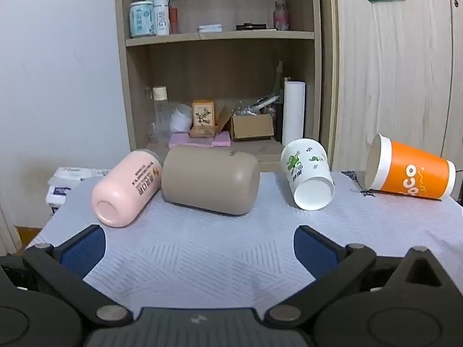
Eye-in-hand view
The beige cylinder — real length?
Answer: The longest side of the beige cylinder is approximately 4.5 in.
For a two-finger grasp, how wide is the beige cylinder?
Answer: The beige cylinder measures 2.9 in across.
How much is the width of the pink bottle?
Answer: From the image, the width of the pink bottle is estimated at 2.2 in.
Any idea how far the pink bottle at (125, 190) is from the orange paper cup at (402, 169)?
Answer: In the real scene, the pink bottle at (125, 190) and the orange paper cup at (402, 169) are separated by 14.0 in, point to point.
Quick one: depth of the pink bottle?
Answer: Relative to the camera, the pink bottle sits at a depth of 12.7 in.
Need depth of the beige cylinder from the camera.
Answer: The depth of the beige cylinder is 13.0 in.
